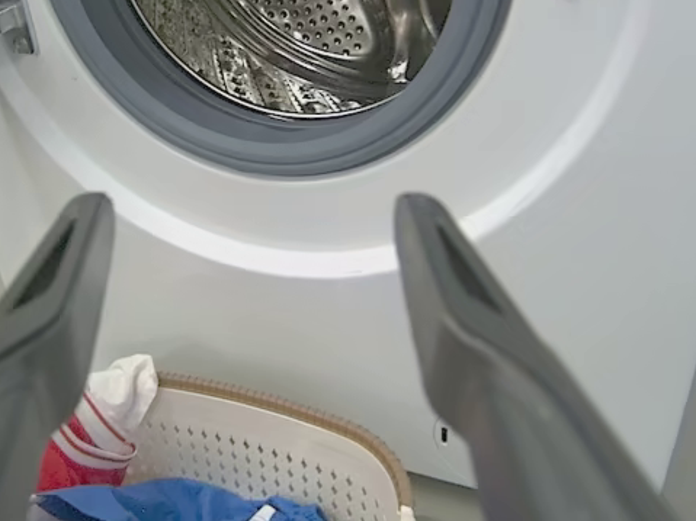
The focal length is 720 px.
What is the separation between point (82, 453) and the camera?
579 mm

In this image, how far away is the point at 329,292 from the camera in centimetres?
57.5

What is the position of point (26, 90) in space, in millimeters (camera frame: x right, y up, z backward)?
(-272, 143, -567)

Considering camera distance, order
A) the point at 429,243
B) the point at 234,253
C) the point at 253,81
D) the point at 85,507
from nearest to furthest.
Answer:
the point at 429,243 → the point at 85,507 → the point at 234,253 → the point at 253,81

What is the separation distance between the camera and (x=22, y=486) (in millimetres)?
76

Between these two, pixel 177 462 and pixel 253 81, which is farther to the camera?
pixel 253 81

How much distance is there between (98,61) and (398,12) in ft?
1.352

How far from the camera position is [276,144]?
1.761 ft

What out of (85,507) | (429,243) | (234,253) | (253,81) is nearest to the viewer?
(429,243)

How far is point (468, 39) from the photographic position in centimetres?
44.2

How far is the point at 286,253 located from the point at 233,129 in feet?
0.356

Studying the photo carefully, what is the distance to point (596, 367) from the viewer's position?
0.542 m

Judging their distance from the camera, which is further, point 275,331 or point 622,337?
point 275,331

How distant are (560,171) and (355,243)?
16.3 cm

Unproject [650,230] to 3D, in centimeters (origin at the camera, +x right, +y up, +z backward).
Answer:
(18.1, 2.0, -46.7)

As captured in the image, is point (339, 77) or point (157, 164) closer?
point (157, 164)

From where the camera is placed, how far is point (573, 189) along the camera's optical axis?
463mm

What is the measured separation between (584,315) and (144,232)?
34.5 cm

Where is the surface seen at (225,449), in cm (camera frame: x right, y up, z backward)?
(-10.6, -15.9, -62.4)

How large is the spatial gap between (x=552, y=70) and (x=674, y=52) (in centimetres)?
6.6

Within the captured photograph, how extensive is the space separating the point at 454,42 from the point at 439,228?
0.371 m

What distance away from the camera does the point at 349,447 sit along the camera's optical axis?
1.864 feet

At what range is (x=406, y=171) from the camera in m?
0.512
